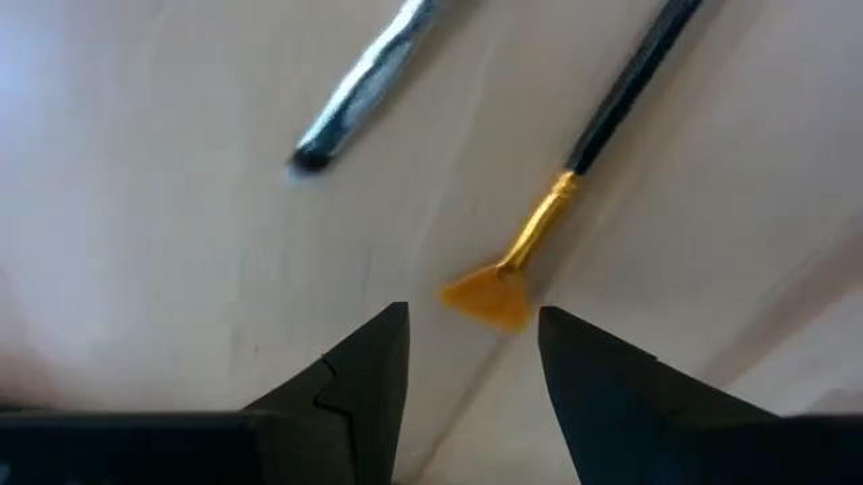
What is the current distance between the fingertips and the gold ferrule? Measure in millimeters. Reply in plain English.
Approximately 34 mm.
By how much, and which way, is the brush at pixel (364, 88) off to the side of the gripper? Measure in millimeters. Reply in plain English.
Maybe 23 mm to the left.
Estimate depth: the brush at pixel (364, 88). Measure in millimeters. Reply in plain English.
Its depth is about 83 mm.
